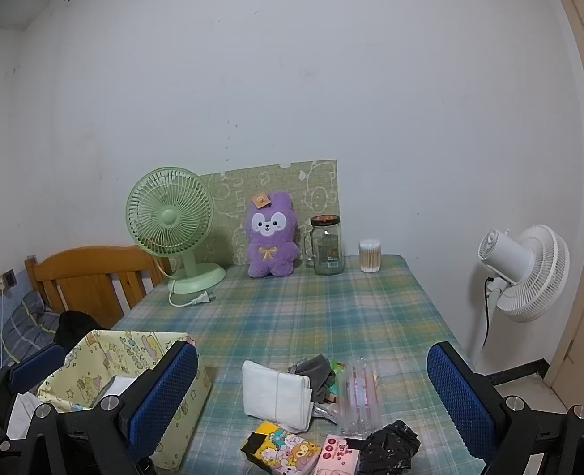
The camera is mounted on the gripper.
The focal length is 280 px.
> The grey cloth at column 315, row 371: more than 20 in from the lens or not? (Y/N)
N
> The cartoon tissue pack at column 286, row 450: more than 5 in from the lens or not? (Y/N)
Y
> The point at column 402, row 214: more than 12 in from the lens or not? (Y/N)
Y
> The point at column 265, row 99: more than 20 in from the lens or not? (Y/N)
Y
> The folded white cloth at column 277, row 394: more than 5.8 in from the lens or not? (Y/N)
Y
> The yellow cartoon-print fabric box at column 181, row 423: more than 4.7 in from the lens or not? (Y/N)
Y
